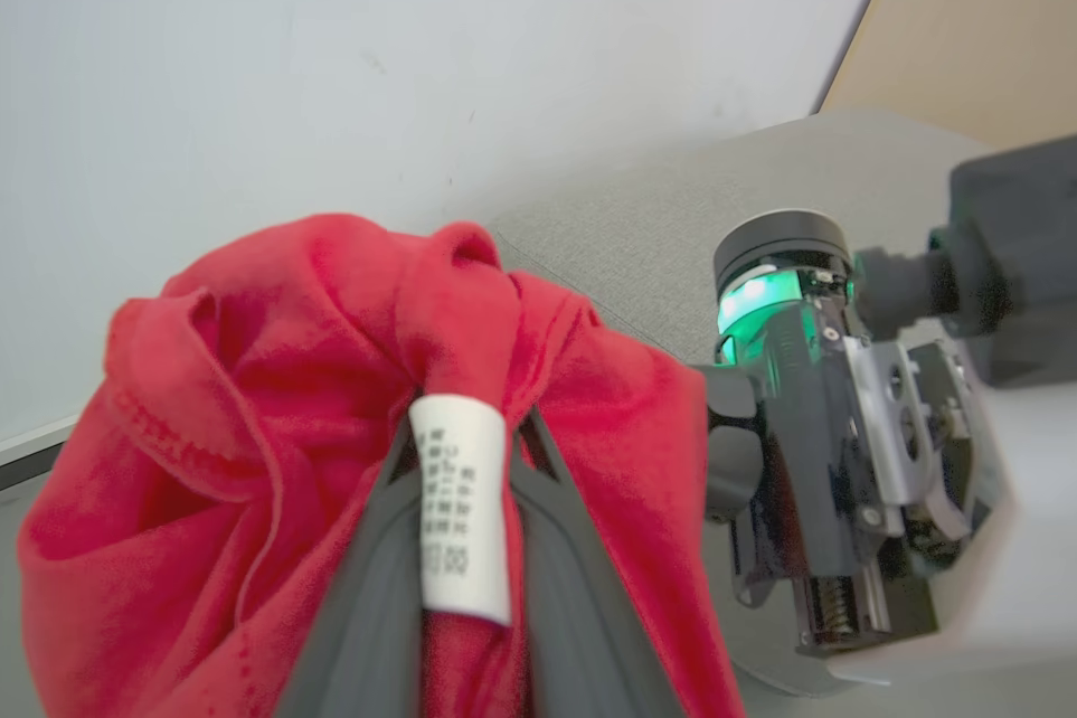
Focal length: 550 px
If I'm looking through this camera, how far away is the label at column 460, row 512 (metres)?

I'd estimate 0.074 m.

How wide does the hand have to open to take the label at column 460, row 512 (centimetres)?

Around 1.1 cm across.

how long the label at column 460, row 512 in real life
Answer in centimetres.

About 3.0 cm, I think.

